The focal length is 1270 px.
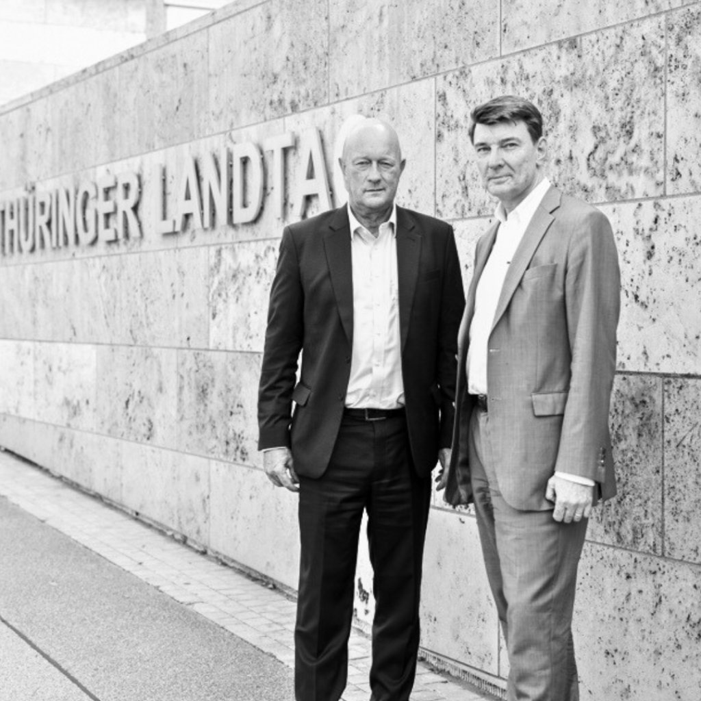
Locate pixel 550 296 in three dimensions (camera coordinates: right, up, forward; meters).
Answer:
(0.56, 0.15, 3.55)

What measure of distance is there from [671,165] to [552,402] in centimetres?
112

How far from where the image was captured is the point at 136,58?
837cm

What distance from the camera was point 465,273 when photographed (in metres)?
5.25

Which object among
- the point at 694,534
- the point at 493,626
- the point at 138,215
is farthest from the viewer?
the point at 138,215

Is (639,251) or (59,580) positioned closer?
(639,251)

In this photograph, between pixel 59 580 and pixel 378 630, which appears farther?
pixel 59 580

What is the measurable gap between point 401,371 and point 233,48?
136 inches

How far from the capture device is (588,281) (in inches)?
136

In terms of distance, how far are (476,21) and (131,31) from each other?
12743 mm

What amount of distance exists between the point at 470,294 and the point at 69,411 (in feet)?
20.1

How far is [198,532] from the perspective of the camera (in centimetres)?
760

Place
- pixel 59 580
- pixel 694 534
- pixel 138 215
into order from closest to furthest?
1. pixel 694 534
2. pixel 59 580
3. pixel 138 215

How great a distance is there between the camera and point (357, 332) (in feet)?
14.2

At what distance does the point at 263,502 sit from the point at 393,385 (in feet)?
8.91

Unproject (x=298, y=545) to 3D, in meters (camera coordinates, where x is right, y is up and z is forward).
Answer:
(-0.27, -1.01, 6.57)

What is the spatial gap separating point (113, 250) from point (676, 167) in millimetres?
5288

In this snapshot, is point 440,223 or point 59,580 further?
point 59,580

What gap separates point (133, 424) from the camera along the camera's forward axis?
332 inches

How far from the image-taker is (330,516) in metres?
4.34

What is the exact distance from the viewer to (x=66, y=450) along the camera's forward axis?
9586 mm

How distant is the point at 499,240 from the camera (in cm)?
383

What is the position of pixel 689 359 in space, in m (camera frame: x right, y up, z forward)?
(1.11, -0.03, 4.16)
